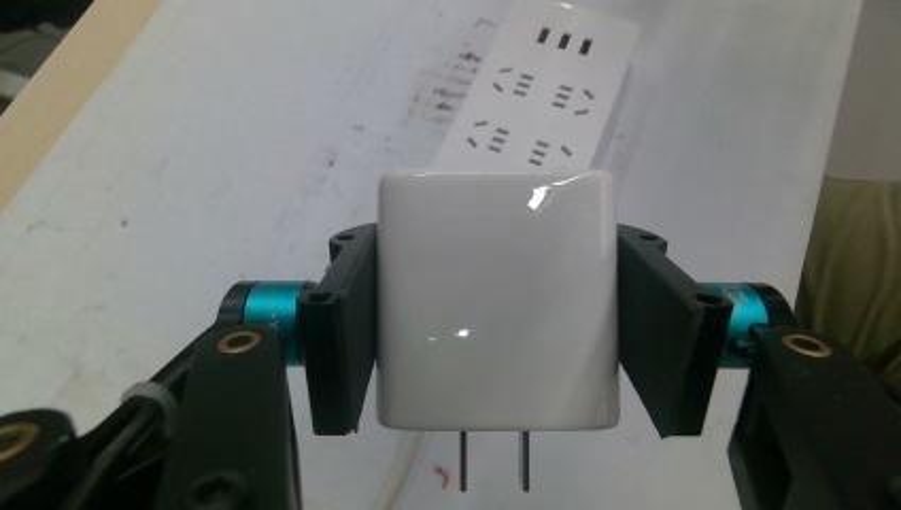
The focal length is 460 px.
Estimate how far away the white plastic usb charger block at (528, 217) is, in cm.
9.4
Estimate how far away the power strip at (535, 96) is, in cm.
29.0
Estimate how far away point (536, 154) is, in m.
0.269
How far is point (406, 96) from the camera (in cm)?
32.5
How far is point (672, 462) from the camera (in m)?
0.234
